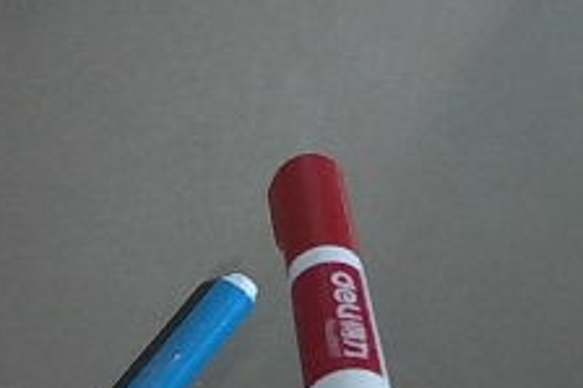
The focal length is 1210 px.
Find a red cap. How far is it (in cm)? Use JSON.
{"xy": [305, 191], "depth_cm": 22.7}
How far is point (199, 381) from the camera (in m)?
0.41
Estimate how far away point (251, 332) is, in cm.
42.7
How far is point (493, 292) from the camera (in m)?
0.49
